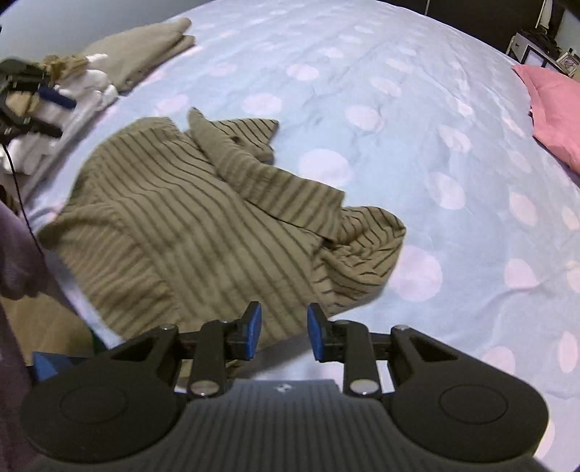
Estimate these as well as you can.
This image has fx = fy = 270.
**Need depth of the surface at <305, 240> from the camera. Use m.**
0.228

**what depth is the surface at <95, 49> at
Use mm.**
496

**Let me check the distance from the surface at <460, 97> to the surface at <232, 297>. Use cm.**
61.0

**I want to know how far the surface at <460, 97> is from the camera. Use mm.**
449

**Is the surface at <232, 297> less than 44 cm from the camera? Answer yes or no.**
yes

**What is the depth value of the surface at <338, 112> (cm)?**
39.6

